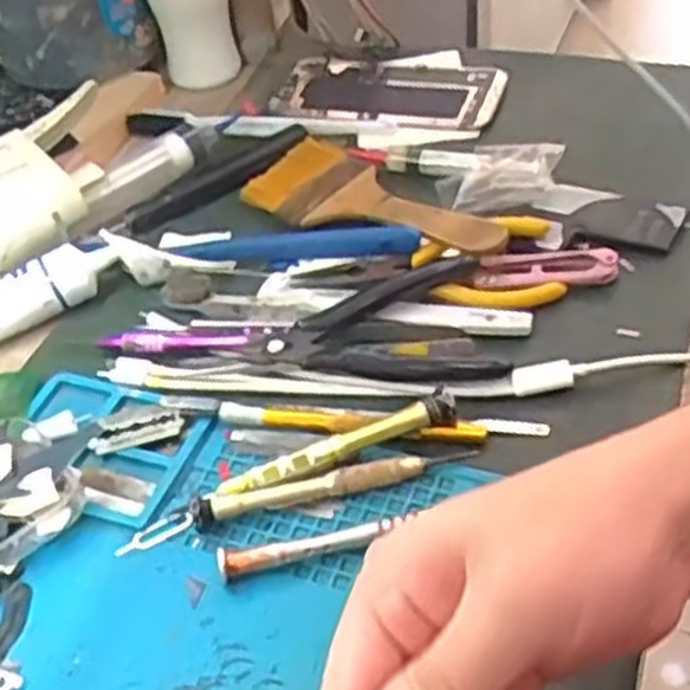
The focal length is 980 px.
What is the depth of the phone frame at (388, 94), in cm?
63.7
